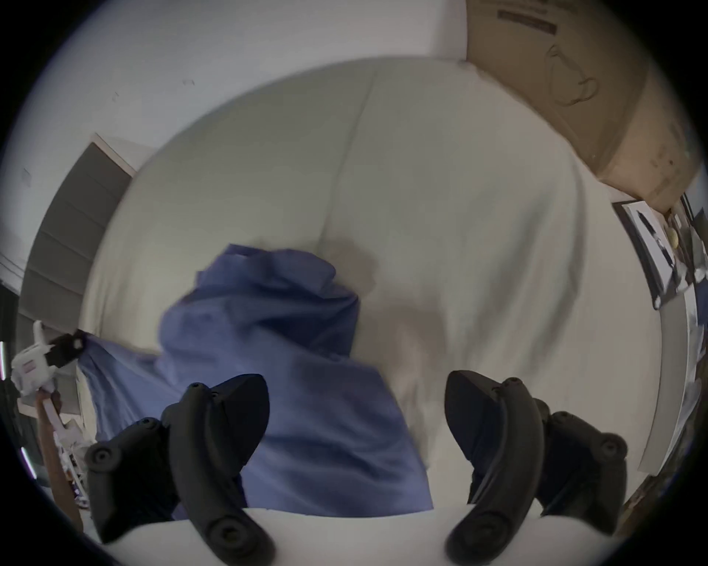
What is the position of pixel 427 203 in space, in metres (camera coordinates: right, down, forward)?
(0.060, -0.065, 0.156)

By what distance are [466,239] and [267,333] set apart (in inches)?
7.06

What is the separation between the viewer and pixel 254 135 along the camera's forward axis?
261 mm

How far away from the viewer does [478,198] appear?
150mm

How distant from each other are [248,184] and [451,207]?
21.7cm

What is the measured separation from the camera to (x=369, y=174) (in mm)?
178

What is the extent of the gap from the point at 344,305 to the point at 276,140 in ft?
0.844

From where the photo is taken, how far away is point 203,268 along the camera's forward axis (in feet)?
0.580

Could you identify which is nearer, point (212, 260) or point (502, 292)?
point (502, 292)

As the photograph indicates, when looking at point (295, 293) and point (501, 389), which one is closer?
point (501, 389)

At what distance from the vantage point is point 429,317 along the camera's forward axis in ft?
0.413

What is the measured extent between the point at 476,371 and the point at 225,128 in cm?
56.2

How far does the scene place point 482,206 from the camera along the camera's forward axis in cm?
14.7

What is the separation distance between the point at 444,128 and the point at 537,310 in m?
0.221

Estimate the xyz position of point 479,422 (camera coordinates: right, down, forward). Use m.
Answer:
(0.063, 0.070, 0.078)

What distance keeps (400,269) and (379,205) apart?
2.34 inches

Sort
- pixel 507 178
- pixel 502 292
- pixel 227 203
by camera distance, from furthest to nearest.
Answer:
pixel 227 203, pixel 507 178, pixel 502 292

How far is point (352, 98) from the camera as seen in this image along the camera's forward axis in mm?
252

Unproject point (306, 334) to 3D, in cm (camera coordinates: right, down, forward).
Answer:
(-3.8, 4.2, 16.5)

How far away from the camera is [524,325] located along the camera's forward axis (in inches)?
4.34

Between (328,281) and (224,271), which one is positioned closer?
(328,281)

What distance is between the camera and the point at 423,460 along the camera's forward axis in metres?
0.095

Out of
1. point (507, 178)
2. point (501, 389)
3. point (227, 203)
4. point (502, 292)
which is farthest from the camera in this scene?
point (227, 203)
